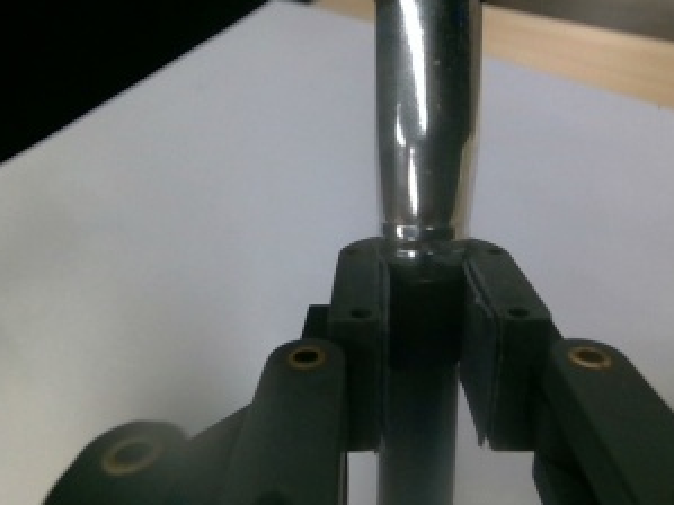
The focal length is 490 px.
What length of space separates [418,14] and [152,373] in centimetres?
22.1

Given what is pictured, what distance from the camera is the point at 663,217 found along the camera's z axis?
22.0cm

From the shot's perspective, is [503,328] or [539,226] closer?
[503,328]

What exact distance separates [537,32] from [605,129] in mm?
160

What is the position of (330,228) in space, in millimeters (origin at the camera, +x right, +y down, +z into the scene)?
(-3, -13, 276)

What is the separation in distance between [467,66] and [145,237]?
280 mm

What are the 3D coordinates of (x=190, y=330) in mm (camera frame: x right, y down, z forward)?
(-74, 40, 257)

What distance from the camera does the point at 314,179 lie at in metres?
0.31

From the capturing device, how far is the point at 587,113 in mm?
280

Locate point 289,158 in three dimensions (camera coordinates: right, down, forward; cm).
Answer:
(-3.0, -6.2, 32.8)

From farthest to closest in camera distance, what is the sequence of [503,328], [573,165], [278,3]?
[278,3]
[573,165]
[503,328]

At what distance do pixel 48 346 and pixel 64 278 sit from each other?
49 millimetres

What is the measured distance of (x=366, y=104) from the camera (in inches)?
13.64

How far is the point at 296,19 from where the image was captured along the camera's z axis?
0.47 meters

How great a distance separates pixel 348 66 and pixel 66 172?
23.3cm

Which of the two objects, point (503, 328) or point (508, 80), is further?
point (508, 80)

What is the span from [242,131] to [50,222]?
0.14 metres

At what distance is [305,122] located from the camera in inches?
13.82

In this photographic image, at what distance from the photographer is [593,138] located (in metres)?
0.27

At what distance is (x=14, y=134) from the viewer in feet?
2.17

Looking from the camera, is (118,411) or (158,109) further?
(158,109)

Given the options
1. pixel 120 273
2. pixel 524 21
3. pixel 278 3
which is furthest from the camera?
pixel 278 3

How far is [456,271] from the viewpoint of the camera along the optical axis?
0.245 feet
